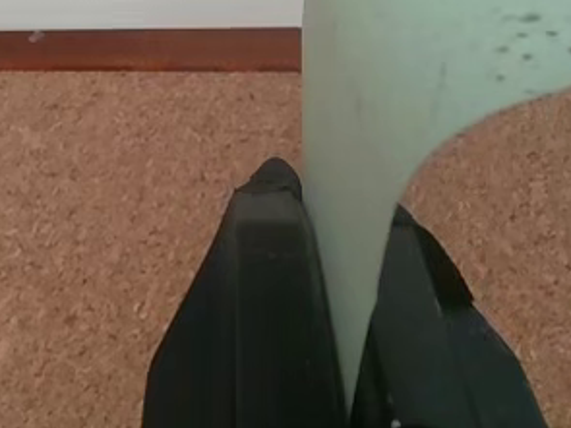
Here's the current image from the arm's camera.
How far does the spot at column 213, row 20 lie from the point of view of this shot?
Roughly 253mm
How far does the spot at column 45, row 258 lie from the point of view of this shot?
Roughly 184mm
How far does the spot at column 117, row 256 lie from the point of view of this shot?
Roughly 181mm
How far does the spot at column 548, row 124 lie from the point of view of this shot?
Roughly 189mm
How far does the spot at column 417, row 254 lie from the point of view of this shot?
Roughly 76mm
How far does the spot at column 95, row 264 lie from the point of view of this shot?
Roughly 180mm
